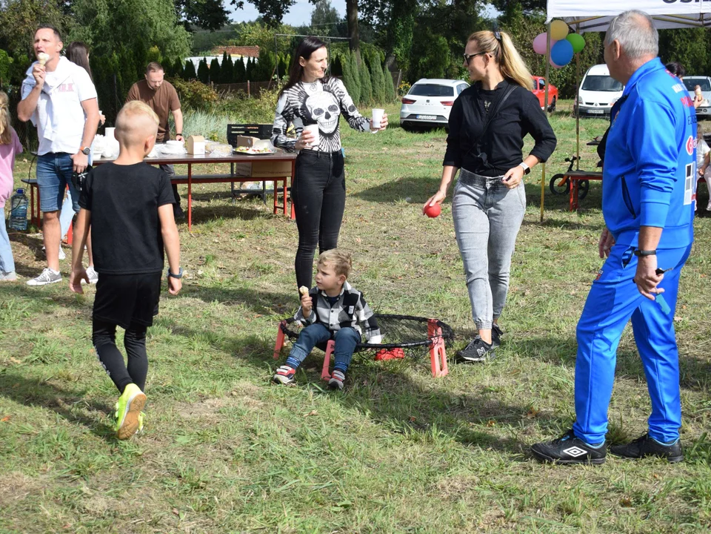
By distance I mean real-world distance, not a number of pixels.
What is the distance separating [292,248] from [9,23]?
41.1 metres

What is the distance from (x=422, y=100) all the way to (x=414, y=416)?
62.7 feet

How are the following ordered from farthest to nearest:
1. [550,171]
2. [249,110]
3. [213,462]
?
[249,110] > [550,171] > [213,462]

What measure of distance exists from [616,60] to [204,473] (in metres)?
2.52

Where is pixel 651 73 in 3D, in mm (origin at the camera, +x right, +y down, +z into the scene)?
(1188, -775, 3230)

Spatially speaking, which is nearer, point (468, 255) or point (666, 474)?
point (666, 474)

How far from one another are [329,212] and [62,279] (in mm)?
2903

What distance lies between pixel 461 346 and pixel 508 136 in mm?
1511

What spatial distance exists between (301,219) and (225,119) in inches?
523

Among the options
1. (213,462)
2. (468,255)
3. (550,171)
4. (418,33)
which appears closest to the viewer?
(213,462)

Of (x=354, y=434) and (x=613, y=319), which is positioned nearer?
(x=613, y=319)

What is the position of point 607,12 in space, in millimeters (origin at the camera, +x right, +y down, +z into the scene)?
(2877, -2903, 9170)

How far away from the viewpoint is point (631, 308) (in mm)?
3333

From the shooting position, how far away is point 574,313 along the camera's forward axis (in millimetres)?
6280

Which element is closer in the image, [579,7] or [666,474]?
[666,474]

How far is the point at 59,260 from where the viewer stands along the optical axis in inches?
313

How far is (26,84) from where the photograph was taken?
21.8 ft

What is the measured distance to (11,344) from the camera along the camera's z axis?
5.40 meters

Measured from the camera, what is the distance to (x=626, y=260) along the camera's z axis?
3252 mm

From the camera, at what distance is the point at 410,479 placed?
355 centimetres

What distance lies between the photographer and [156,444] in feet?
12.7

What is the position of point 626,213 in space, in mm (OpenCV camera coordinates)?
(1122, -219, 3323)

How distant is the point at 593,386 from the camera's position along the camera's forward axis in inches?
134
